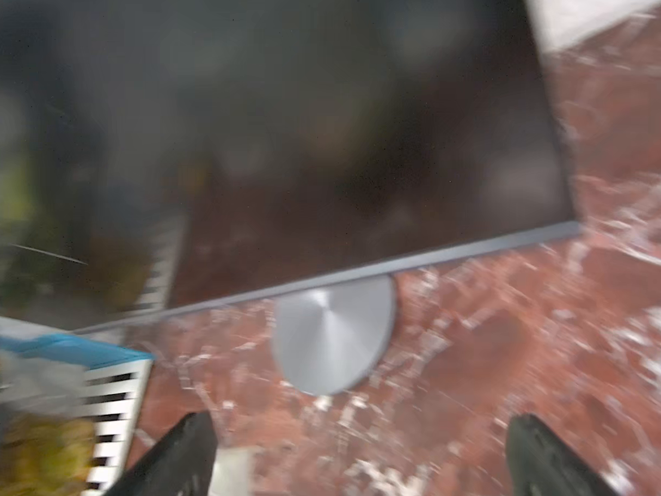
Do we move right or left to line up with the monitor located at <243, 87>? left
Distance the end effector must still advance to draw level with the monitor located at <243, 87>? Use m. 0.087
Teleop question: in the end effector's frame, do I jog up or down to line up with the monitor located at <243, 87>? up
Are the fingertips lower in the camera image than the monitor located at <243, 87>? yes
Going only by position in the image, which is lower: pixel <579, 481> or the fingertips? pixel <579, 481>
